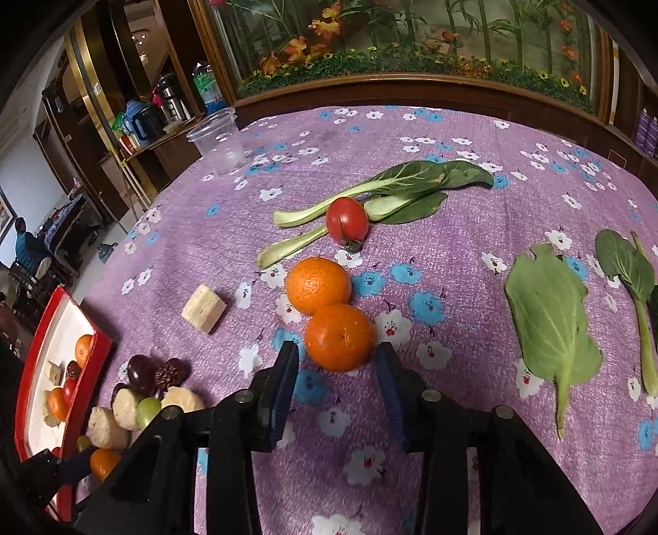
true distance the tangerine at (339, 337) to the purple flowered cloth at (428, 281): 7 centimeters
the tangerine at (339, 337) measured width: 3 centimeters
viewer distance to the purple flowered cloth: 15 centimeters
